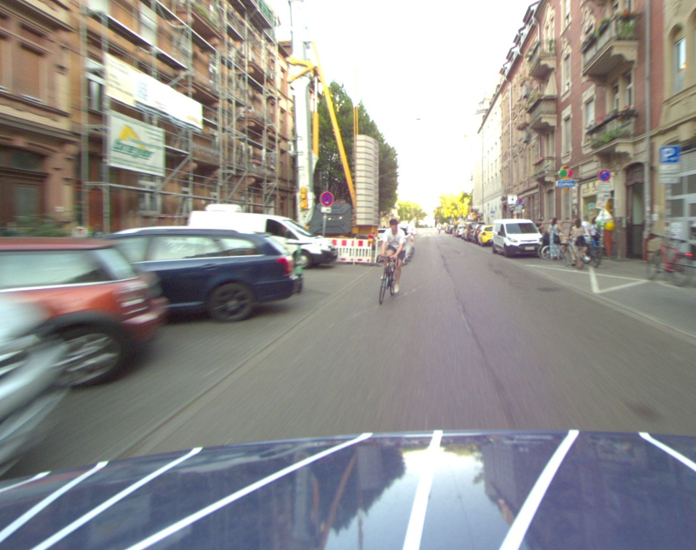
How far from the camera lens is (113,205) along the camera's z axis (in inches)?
729

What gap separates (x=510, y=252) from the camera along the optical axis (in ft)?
54.9

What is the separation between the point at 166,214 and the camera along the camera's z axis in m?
21.1

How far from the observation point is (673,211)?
1097 cm

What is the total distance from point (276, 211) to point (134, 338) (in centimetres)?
3060

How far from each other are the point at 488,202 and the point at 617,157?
37.4 meters

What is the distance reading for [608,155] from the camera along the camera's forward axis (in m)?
14.2

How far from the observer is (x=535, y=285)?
32.5ft

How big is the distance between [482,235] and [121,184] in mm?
19956

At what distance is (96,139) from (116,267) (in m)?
13.9

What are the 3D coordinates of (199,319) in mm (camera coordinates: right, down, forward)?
(-2143, 631, 6950)

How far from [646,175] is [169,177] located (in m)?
20.7

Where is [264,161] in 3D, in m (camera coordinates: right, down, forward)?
(-5.27, -7.72, 28.24)

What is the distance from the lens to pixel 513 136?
33.4 meters

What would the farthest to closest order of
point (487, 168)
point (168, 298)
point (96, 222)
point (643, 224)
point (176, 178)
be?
1. point (487, 168)
2. point (176, 178)
3. point (96, 222)
4. point (643, 224)
5. point (168, 298)

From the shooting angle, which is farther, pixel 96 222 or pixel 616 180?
pixel 96 222

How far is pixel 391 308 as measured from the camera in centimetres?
832

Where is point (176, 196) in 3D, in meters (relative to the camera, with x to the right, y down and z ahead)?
(-7.45, -3.67, 20.20)

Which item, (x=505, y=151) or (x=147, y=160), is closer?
(x=147, y=160)

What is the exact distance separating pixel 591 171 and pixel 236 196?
21.1m

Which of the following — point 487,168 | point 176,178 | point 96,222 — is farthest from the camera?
point 487,168

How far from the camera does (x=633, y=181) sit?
12.9m

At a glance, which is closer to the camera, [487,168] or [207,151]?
[207,151]
